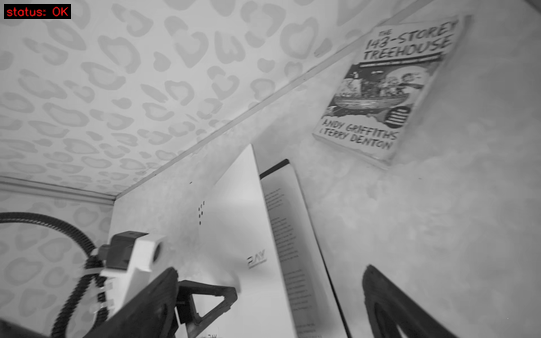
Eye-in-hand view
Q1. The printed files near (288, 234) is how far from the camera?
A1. 31.9 cm

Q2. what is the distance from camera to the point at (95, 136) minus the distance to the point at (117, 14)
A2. 20.1 cm

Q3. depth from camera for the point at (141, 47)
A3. 33.1 cm

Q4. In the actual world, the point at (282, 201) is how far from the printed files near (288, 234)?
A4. 5.5 cm

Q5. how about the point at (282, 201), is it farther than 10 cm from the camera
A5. Yes

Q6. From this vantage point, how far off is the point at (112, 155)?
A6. 56.6 cm

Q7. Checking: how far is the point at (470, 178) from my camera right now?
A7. 22.0 cm

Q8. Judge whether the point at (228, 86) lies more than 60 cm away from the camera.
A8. No

